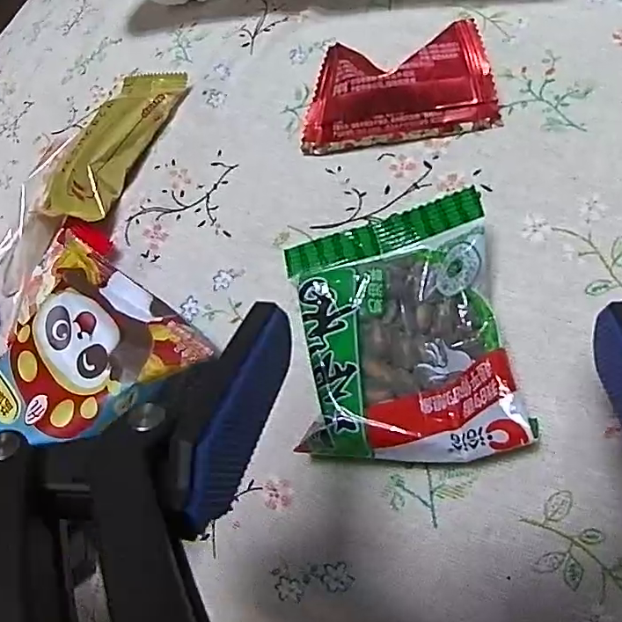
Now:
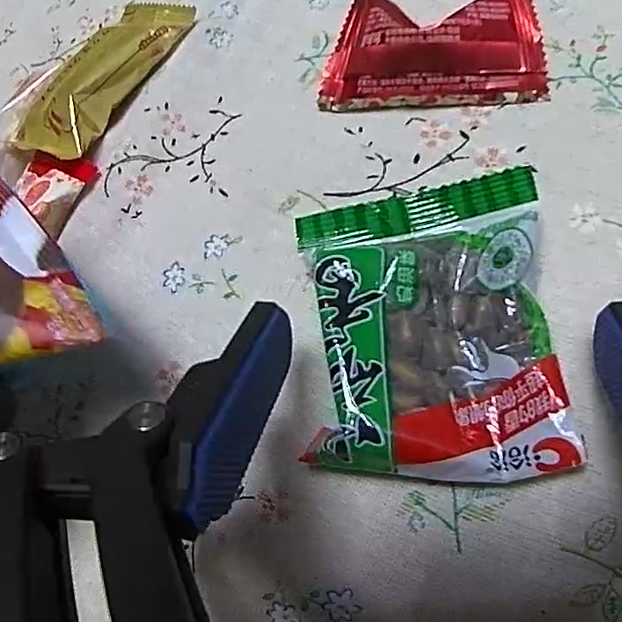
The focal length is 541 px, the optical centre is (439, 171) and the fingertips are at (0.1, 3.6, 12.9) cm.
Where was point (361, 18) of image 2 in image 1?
[332, 70]
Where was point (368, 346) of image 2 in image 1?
[344, 350]
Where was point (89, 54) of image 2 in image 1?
[99, 127]
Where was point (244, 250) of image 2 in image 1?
[245, 281]
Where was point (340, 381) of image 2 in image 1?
[321, 380]
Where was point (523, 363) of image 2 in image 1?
[474, 357]
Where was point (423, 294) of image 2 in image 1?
[392, 305]
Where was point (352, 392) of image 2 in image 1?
[331, 389]
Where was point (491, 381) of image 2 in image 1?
[451, 374]
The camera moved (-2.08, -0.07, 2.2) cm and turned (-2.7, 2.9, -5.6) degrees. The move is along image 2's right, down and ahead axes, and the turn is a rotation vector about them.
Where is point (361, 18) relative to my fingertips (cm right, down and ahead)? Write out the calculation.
Same point in image 1: (332, 70)
Lens distortion: small
Corrected for the turn = (332, 70) rotated by (2.7, -2.9, 5.6) degrees = (314, 31)
Parallax in x = 314 - 361 = -47 px
Pixels from centre = 314 - 439 = -125 px
Depth = (focal length * move right - pixels from centre * move ahead) / parallax = (541 * (-2.08) - (-125) * 2.2) / (-47) = (-1125.28 - (-275)) / (-47) = -850.28 / (-47) = 18.1 cm
Right of the camera: about -2.7 cm
Down from the camera: about -5.3 cm
From the fingertips = (right, down, depth) - fingertips = (-2.7, -5.3, 18.1) - (0.1, 3.6, 12.9) = (-2.8, -8.9, 5.2) cm
Would closing now pinch that exact spot? no
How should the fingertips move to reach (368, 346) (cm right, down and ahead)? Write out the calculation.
Same point in image 1: (344, 350)
Lens distortion: small
Corrected for the turn = (344, 350) rotated by (2.7, -2.9, 5.6) degrees = (301, 313)
Parallax in x = 301 - 368 = -67 px
Pixels from centre = 301 - 439 = -138 px
Depth = (focal length * move right - pixels from centre * move ahead) / parallax = (541 * (-2.08) - (-138) * 2.2) / (-67) = (-1125.28 - (-303.6)) / (-67) = -821.68 / (-67) = 12.3 cm
Right of the camera = (x - centre x) * depth / focal length = (368 - 439) * 12.3 / 541 = -1.6 cm
Down from the camera = (y - centre y) * depth / focal length = (346 - 171) * 12.3 / 541 = 4.0 cm
From the fingertips = (right, down, depth) - fingertips = (-1.6, 4.0, 12.3) - (0.1, 3.6, 12.9) = (-1.7, 0.4, -0.6) cm
Would closing now pinch that exact spot? yes
